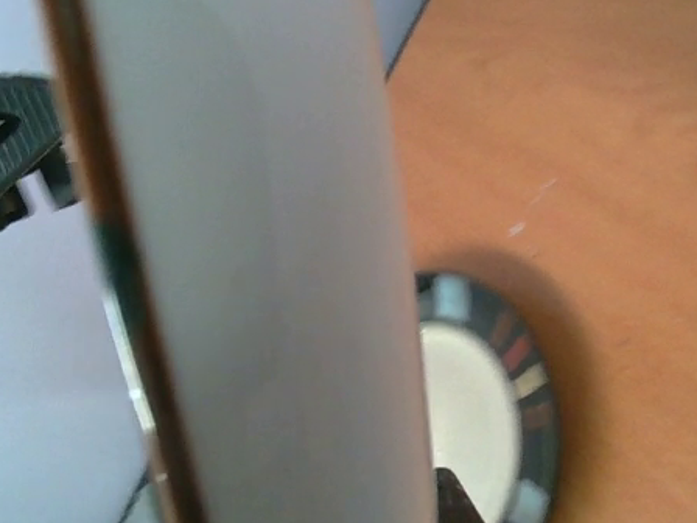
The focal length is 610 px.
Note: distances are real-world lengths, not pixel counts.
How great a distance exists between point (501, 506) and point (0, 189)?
282 millimetres

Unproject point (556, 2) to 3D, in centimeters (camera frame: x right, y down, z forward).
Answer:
(14.2, -17.6, 41.4)

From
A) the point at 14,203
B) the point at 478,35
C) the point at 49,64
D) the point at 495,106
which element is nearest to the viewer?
the point at 14,203

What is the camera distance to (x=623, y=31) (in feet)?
1.19

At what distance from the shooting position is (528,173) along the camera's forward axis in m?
0.39

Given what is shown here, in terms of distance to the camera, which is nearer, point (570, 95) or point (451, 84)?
point (570, 95)

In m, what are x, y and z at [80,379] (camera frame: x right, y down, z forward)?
(-0.288, 0.126, 0.657)

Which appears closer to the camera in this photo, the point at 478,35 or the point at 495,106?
the point at 495,106

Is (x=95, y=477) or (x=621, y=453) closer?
(x=621, y=453)

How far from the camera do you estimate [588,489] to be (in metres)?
0.31

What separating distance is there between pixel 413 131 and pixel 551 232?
175mm

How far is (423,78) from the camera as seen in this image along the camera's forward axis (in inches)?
20.08

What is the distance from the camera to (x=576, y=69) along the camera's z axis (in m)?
0.39

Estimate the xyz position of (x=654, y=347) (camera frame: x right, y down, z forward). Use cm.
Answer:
(15.4, 4.3, 29.9)

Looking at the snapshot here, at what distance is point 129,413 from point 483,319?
1.629 ft

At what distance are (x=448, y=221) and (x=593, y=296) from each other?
135mm

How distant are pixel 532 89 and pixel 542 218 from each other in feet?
0.32

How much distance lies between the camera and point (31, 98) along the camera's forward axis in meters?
0.21

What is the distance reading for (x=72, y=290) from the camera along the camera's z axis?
60.6 centimetres

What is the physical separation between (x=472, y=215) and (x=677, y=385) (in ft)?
0.60

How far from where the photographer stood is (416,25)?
543mm

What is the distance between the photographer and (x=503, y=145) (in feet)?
1.37

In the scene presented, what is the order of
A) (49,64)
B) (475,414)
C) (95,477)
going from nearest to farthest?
(475,414)
(49,64)
(95,477)
